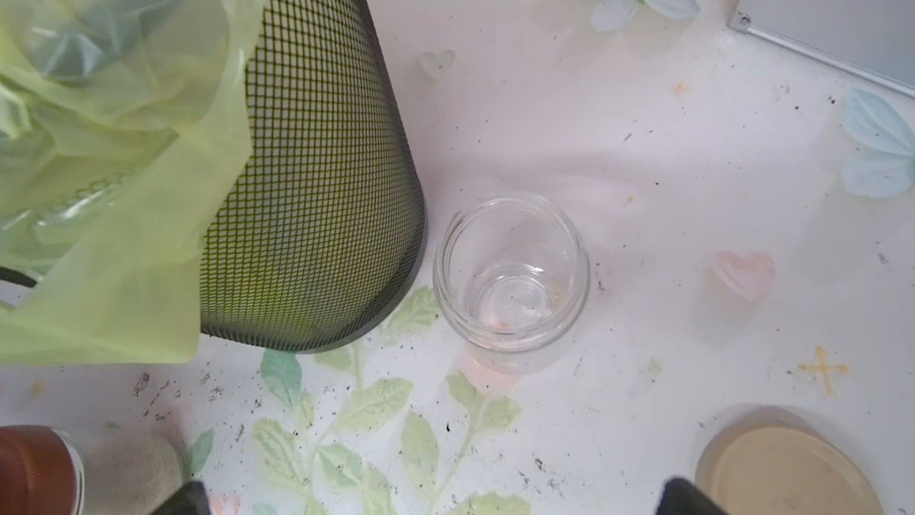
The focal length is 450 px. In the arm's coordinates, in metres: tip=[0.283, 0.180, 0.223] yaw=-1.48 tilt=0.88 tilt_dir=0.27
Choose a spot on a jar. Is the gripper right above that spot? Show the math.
Jar: pixel (10, 491)
Going straight down, the gripper lands at: (508, 462)
Offset right in the picture ≈ -0.257 m
Offset up in the picture ≈ -0.014 m
Picture right, in the arm's axes = (cos(yaw), sin(yaw)) = (cos(-1.48), sin(-1.48)) = (0.091, -0.996)
Picture up, in the arm's axes = (-sin(yaw), cos(yaw)) = (0.996, 0.091)
Move = offset right × picture right + offset up × picture up = -0.257 × (0.091, -0.996) + (-0.014) × (0.996, 0.091) = (-0.037, 0.255) m
New position = tip + move = (0.283, 0.180) + (-0.037, 0.255) = (0.246, 0.435) m
Length of the move = √((-0.037)² + 0.255²) = 0.258 m
Lined up (within 0.02 m)? 0.258 ≥ 0.02, so no
